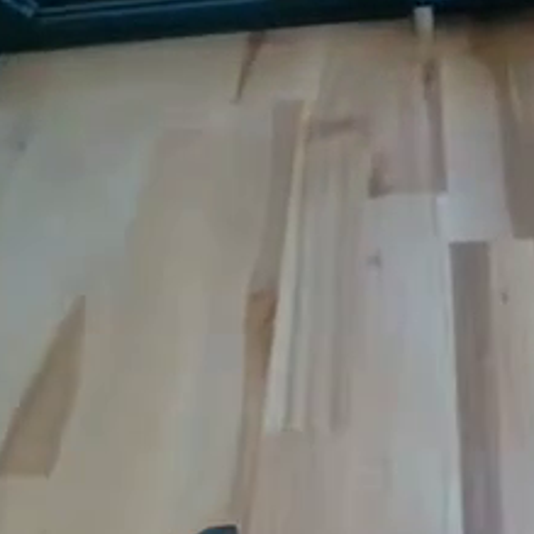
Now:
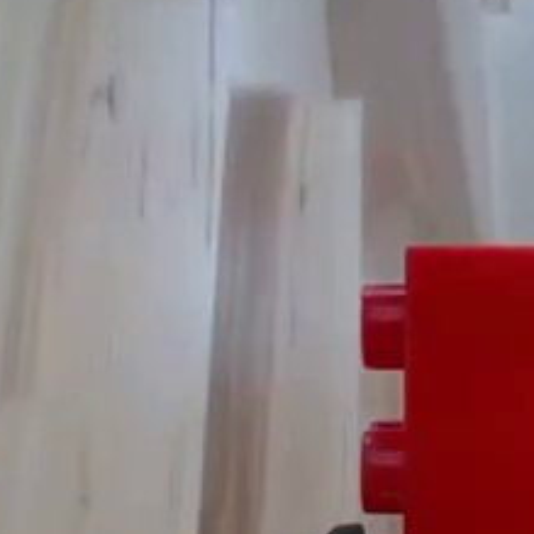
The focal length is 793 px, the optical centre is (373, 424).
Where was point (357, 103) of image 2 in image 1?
[532, 241]
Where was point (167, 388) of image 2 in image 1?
[431, 415]
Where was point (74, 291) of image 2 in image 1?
[369, 367]
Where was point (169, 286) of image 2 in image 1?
[426, 358]
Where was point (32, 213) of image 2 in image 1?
[340, 329]
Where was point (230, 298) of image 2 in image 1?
[465, 361]
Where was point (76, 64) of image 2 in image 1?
[356, 247]
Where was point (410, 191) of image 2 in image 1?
out of view
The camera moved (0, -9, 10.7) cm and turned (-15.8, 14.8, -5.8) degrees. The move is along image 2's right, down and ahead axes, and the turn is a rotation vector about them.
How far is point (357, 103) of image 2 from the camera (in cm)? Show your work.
Match in image 1: (532, 241)
Lens distortion: small
With the camera's turn undone = (532, 241) rotated by (15.8, -14.8, 5.8) degrees = (361, 3)
Parallax in y = 3 − 103 = -100 px
Pixels from centre = 3 − 424 = -421 px
Depth = (focal length × move down − pixels from centre × move ahead) / parallax = (793 × (-9) − (-421) × 10.7) / (-100) = (-7137 − (-4504.7)) / (-100) = -2632.3 / (-100) = 26.3 cm
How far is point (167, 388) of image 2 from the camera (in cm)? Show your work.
Match in image 1: (431, 415)
Lens distortion: small
With the camera's turn undone = (431, 415) rotated by (15.8, -14.8, 5.8) degrees = (234, 183)
Parallax in y = 183 − 388 = -205 px
Pixels from centre = 183 − 424 = -241 px
Depth = (focal length × move down − pixels from centre × move ahead) / parallax = (793 × (-9) − (-241) × 10.7) / (-205) = (-7137 − (-2578.7)) / (-205) = -4558.3 / (-205) = 22.2 cm
